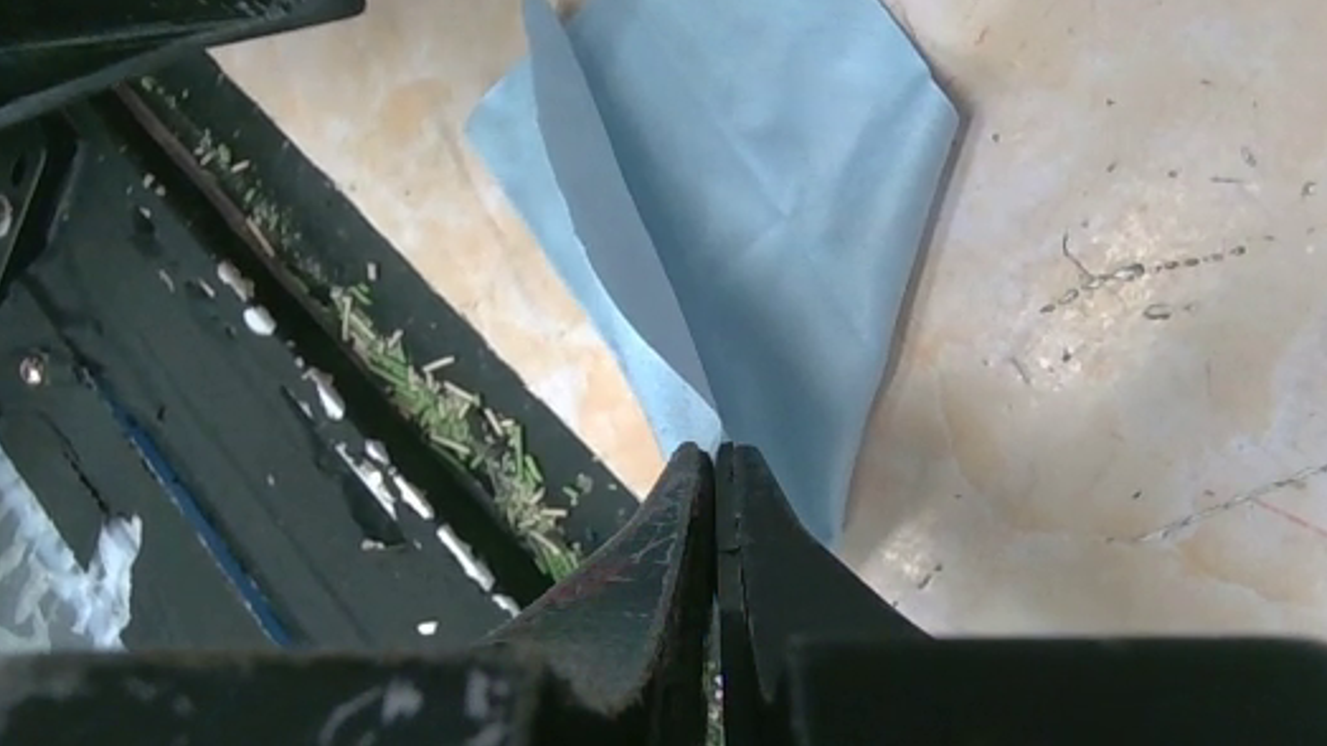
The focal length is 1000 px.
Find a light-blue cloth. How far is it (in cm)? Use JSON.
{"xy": [724, 148], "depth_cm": 19.5}
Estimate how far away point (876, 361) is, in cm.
17.9
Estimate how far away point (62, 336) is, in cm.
30.3
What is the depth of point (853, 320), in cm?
18.1
